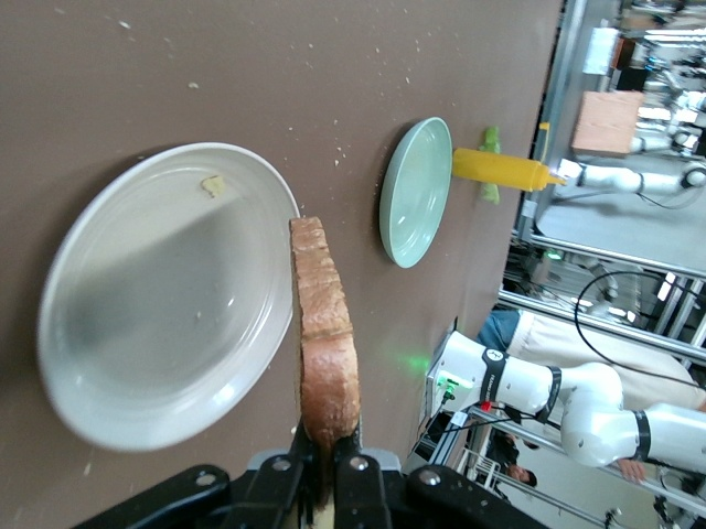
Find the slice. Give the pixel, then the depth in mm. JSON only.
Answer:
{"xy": [323, 343], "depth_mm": 136}

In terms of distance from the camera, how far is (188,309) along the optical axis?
28.3cm

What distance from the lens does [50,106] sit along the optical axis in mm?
198

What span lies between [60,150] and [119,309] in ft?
0.290

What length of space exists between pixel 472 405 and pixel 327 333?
0.979 m

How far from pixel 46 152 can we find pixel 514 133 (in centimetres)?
110.7

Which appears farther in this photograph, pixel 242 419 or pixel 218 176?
pixel 242 419

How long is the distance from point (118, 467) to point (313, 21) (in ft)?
1.173

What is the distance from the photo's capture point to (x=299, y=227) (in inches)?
7.59

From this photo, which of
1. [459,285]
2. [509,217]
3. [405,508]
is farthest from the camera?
[509,217]

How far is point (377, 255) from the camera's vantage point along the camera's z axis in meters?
0.559

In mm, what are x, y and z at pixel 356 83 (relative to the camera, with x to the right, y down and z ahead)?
(0, -179, 410)

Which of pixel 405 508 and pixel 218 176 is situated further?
pixel 218 176

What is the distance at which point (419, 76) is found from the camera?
0.523 meters

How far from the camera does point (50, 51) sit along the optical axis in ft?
0.631

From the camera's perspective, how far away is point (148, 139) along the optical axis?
0.243 metres

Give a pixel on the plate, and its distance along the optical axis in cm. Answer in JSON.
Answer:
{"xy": [166, 287], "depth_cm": 26.2}

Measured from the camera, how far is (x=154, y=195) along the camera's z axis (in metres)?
0.243

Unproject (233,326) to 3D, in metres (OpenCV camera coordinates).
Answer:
(-0.095, 0.044, 0.330)
